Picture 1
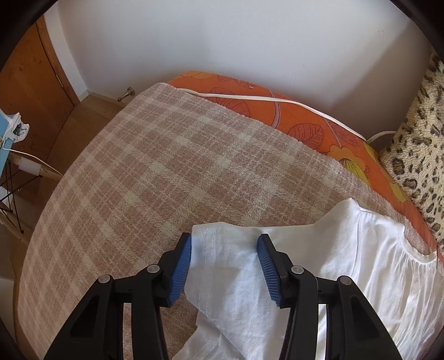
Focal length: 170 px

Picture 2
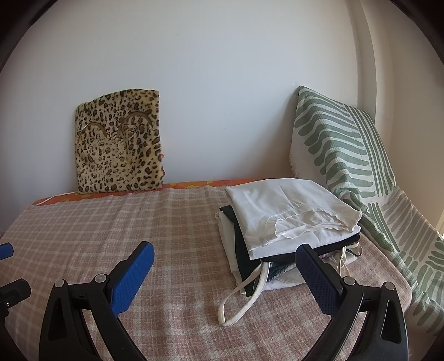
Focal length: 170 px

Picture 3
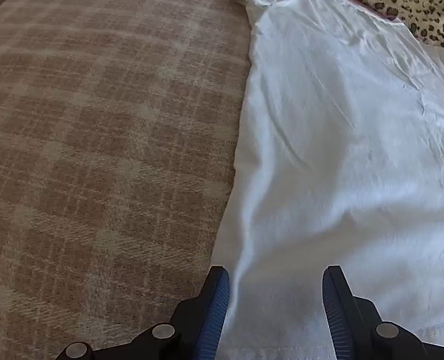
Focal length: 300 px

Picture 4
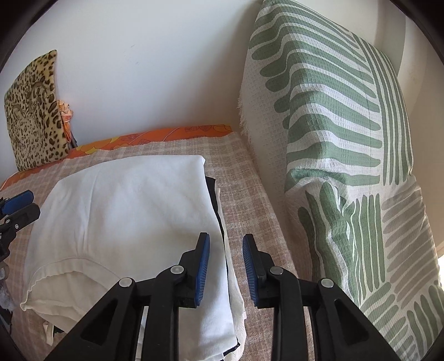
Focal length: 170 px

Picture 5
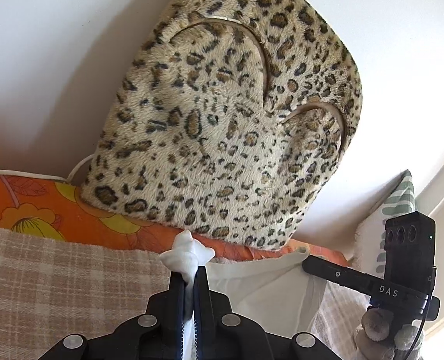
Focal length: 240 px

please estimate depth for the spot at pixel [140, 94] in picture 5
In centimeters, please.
About 21.9 cm
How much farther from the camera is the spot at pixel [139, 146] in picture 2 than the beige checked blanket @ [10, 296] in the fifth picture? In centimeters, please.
38.8 cm
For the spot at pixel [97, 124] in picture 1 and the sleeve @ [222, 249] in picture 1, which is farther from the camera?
The spot at pixel [97, 124] in picture 1
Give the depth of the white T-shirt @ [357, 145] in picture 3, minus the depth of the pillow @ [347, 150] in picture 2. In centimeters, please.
-33.1 cm
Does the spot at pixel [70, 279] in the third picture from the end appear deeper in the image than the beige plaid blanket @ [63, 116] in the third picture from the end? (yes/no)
No
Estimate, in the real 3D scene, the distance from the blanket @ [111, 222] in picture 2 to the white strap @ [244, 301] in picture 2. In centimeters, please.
About 34.4 cm
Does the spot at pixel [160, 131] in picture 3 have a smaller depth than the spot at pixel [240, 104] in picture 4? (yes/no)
Yes
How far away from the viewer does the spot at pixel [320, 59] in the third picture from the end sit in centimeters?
About 24.0 cm
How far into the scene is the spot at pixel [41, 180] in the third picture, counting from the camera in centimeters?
About 13.3 cm
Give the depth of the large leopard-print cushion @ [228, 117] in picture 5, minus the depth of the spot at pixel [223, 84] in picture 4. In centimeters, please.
-14.0 cm
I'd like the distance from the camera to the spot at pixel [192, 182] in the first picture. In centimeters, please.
About 16.7 cm
